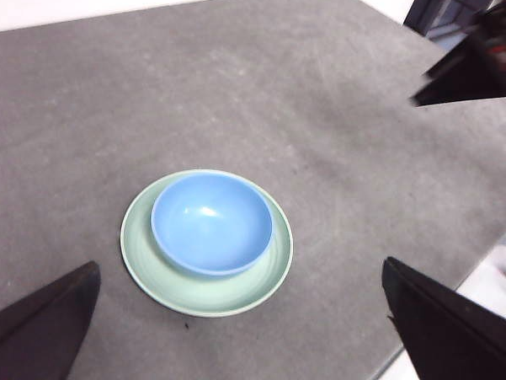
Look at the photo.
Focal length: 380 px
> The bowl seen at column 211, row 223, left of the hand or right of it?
left
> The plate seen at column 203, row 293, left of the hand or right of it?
left
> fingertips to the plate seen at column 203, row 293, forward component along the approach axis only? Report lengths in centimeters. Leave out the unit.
24.2
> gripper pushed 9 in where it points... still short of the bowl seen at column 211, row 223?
Yes.
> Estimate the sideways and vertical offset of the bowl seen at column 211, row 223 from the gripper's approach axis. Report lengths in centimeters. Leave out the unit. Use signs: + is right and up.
(-4.1, -15.4)
